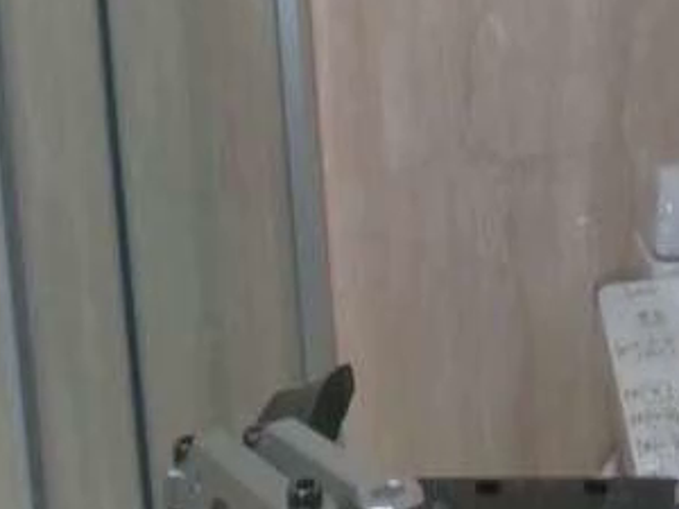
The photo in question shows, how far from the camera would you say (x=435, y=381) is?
88.7 cm

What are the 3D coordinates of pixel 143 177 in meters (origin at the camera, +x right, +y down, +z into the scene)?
(-0.143, -0.045, 0.592)

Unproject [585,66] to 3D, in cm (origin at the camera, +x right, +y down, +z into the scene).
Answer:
(28.3, -16.4, 81.0)

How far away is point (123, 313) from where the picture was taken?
56.7 cm

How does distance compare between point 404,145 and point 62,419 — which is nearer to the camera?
point 62,419

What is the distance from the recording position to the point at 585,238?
2.725ft

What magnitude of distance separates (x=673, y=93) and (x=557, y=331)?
25.1 cm

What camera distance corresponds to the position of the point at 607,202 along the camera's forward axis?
2.692ft

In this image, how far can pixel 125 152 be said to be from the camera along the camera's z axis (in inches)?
22.58

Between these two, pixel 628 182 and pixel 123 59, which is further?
pixel 628 182

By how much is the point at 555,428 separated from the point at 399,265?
0.774 ft

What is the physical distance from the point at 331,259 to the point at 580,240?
29.8cm

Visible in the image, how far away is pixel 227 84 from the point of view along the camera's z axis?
83.2cm

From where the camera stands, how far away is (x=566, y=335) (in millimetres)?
844

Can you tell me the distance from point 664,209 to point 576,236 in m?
0.180

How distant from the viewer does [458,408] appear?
88.2 centimetres

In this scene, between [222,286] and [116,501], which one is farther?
[222,286]
